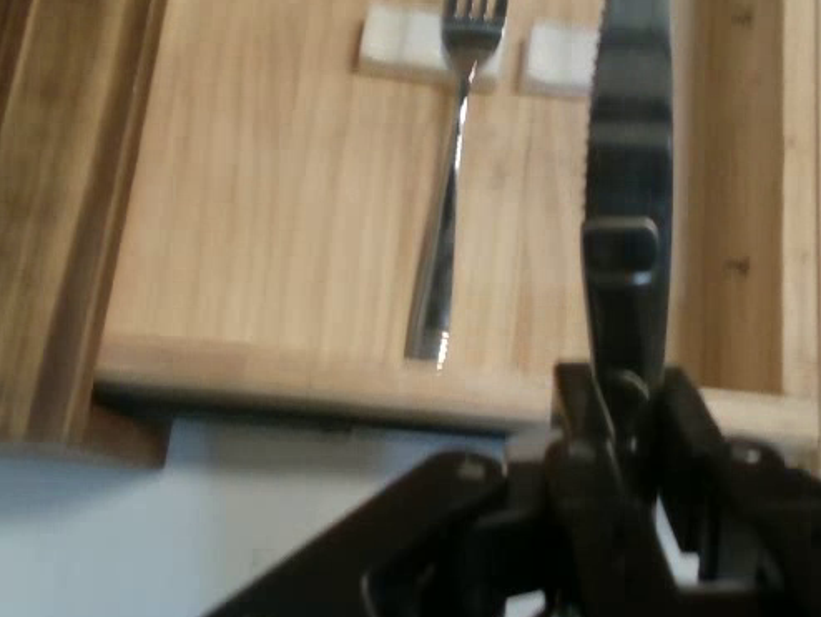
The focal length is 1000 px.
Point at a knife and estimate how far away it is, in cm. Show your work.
Pixel: (625, 243)
Opposite edges: (588, 124), (671, 126)
Apparent size = √((671 - 588)² + (126 - 124)²) = 83 px
Actual size ≈ 1.4 cm
Depth = focal length · actual size / apparent size = 1000 · 1.4 / 83 = 16.9 cm
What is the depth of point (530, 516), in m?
0.13
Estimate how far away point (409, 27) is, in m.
0.52
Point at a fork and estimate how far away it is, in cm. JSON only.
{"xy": [474, 24], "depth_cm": 51.0}
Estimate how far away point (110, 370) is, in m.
0.39
